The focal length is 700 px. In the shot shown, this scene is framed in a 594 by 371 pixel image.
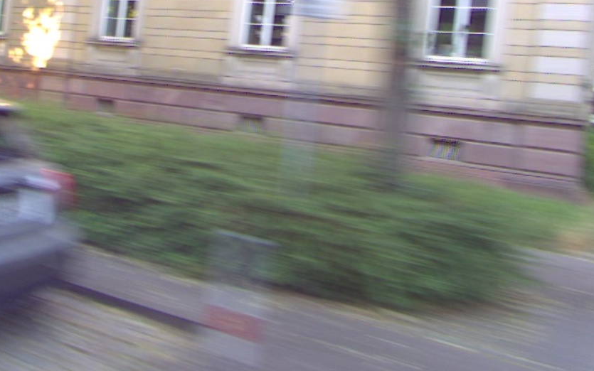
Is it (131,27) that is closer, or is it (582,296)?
(582,296)

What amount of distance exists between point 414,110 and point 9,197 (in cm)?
377

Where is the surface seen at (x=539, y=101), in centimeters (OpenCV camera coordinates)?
(534, -188, 1713)

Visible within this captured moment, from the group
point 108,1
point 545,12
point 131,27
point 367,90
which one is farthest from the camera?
point 131,27

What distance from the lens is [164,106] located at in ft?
67.9

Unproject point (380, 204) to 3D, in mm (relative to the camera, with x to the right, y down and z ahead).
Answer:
(639, 136, 5873)

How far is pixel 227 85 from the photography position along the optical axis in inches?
785

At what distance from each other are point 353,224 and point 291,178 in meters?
0.63

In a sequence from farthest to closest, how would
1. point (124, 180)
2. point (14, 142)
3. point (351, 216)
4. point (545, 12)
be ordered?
point (545, 12), point (124, 180), point (351, 216), point (14, 142)

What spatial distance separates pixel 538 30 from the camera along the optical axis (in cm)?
1718

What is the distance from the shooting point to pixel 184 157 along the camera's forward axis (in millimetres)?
6518

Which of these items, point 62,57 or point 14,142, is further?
point 62,57

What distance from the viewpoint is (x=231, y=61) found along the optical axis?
19.9 meters

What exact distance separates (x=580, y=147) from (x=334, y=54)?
19.7 feet

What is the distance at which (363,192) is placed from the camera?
19.8 feet

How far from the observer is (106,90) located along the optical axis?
21.5 metres

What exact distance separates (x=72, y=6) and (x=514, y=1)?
13203 mm

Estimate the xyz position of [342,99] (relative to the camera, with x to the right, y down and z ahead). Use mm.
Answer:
(1133, -2155, 18663)

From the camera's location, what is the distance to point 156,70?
20890 millimetres

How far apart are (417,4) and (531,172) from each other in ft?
38.0

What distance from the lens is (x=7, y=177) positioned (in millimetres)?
3879

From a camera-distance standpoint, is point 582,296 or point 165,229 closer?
point 165,229

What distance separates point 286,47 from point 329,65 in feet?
4.34
